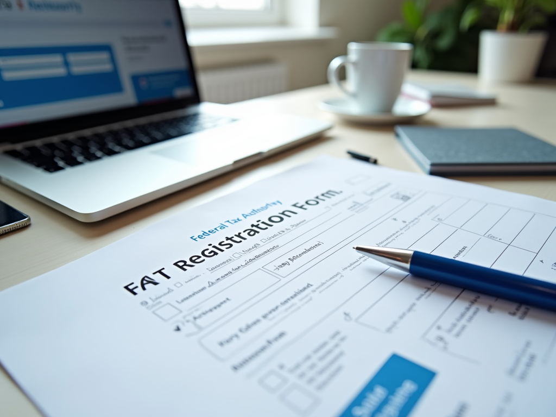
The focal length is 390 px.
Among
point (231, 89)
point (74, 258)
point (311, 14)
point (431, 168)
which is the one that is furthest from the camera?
point (311, 14)

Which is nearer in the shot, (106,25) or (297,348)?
(297,348)

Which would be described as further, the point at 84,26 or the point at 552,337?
the point at 84,26

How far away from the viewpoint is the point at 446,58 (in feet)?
6.30

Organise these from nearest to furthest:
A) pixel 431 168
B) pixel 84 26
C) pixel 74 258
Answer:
pixel 74 258
pixel 431 168
pixel 84 26

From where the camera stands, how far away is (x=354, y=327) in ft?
0.81

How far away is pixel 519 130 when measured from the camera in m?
0.65

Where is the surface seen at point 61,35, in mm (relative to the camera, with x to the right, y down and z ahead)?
(-325, -259, 589)

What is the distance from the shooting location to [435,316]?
0.26m

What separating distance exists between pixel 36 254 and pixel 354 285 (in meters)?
0.27

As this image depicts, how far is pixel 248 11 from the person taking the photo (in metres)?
1.87

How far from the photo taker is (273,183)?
469mm

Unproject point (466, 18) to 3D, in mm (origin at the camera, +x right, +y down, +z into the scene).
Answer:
(628, -633, 1309)

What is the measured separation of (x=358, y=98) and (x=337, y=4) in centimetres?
147

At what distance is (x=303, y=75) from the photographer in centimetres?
198

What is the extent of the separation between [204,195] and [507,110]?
0.71 meters

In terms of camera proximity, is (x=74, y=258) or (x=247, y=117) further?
(x=247, y=117)

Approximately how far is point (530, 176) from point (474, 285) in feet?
0.95

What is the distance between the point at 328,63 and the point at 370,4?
1.52 ft

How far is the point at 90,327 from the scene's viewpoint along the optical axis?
0.25 m

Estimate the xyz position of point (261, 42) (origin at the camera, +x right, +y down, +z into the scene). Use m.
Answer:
(-0.07, -0.68, 1.61)

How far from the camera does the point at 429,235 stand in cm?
35

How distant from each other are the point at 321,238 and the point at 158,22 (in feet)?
1.86
